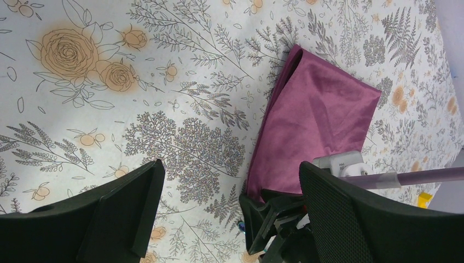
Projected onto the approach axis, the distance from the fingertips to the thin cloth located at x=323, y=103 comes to 190 millimetres.
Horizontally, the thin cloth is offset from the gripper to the right.
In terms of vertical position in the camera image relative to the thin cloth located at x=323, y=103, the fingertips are further down.
